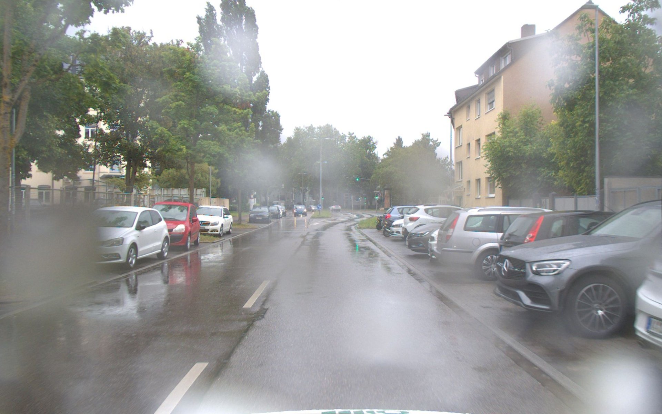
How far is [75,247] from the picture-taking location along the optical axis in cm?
1281

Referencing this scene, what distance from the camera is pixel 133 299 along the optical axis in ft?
44.4

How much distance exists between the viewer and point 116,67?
15129mm

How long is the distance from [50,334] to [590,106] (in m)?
19.8

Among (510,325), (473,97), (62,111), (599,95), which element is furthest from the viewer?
(473,97)

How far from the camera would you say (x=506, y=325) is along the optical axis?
23.8 feet

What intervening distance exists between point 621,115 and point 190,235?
16.3 meters

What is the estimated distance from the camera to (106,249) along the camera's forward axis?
1290 centimetres

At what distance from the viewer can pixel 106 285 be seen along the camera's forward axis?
12921mm

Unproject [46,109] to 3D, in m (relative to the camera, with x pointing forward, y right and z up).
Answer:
(14.83, -7.73, 2.39)

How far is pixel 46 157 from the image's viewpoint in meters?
31.3

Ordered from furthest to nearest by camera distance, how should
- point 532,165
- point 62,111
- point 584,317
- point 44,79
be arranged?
point 532,165 → point 62,111 → point 44,79 → point 584,317

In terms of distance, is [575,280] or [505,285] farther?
[505,285]

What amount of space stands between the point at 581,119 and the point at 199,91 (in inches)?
613

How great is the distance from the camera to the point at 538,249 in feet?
23.3

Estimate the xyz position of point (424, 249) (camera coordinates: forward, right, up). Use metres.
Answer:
(16.59, 2.63, -1.32)

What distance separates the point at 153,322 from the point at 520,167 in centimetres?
2601

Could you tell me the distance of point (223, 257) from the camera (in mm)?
26936

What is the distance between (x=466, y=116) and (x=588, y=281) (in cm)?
3646

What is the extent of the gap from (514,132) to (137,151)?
23099 mm

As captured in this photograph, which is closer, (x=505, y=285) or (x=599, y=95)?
(x=505, y=285)

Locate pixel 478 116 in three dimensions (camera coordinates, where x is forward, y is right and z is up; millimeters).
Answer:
(39313, 10010, 5884)

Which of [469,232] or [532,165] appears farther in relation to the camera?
[532,165]
